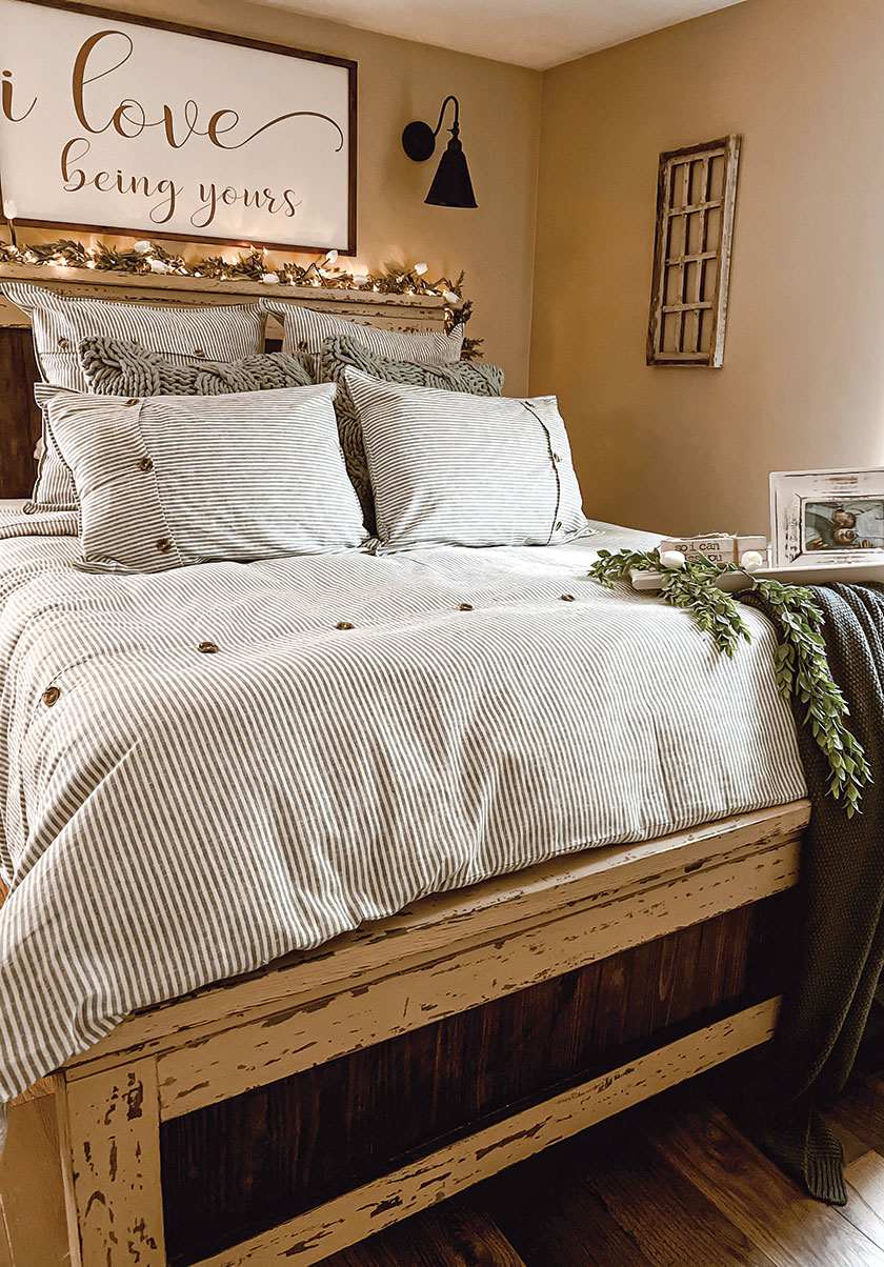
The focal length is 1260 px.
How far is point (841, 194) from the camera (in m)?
3.599
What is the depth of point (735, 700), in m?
2.312
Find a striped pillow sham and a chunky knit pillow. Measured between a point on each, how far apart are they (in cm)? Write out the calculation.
Striped pillow sham: at (204, 476), depth ≈ 276.5 cm
Chunky knit pillow: at (180, 378), depth ≈ 301.6 cm
Gap across the image ≈ 28.5 cm
Depth gap = 301.6 - 276.5 = 25.1 cm
Straight-line distance = sqrt(gap across the image^2 + depth gap^2) = sqrt(28.5^2 + 25.1^2) = 38.0 cm
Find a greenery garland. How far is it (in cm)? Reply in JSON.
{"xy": [789, 654], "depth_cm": 237.6}
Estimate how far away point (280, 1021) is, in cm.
194.1
